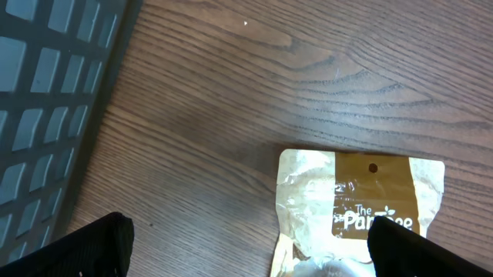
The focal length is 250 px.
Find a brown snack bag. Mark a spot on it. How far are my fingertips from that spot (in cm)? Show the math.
Where the fingertips would meet: pixel (244, 227), depth ≈ 9.5 cm
Brown snack bag: pixel (341, 188), depth ≈ 19.0 cm
Forward = object depth − fingertip depth = 19.0 − 9.5 = 9.5 cm
Right of the fingertips ≈ 7.3 cm
Down from the fingertips ≈ 0.4 cm
Straight-line distance = √(forward² + right² + down²) = √(9.5² + 7.3² + 0.4²) = 12.0 cm
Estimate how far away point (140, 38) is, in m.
0.232
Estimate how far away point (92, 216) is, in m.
0.257
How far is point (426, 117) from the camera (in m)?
0.219
